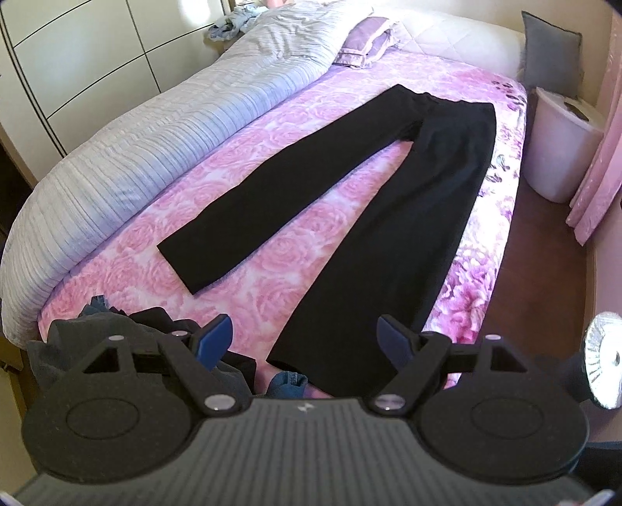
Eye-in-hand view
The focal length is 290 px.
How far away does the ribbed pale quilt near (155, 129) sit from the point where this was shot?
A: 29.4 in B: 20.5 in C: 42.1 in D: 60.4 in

A

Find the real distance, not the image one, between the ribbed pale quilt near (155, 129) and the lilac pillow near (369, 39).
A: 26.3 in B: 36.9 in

B

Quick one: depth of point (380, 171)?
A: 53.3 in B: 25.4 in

B

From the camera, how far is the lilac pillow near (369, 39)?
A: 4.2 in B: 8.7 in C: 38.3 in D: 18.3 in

C

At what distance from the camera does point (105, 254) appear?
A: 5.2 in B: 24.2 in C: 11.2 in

B

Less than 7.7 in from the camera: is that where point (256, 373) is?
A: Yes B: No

B

